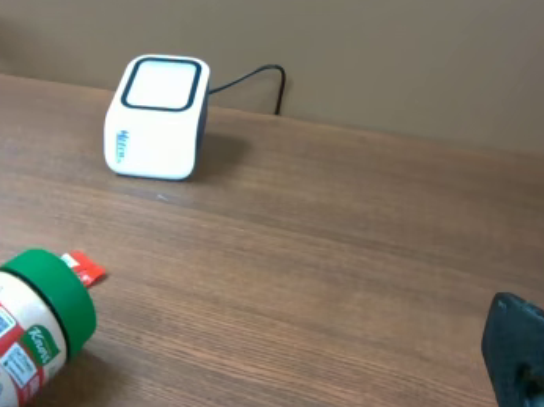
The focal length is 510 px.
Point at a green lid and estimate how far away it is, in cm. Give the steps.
Position in the image: (35, 264)
Endpoints: (24, 253), (87, 339)
Size in pixels = sqrt((87 - 24)^2 + (339 - 253)^2) = 107 px
Real size: about 5.7 cm
Distance = focal length * real size / size in pixels = 510 * 5.7 / 107 = 27.2 cm
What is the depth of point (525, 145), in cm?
58.3
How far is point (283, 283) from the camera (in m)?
0.37
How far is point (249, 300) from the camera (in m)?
0.36
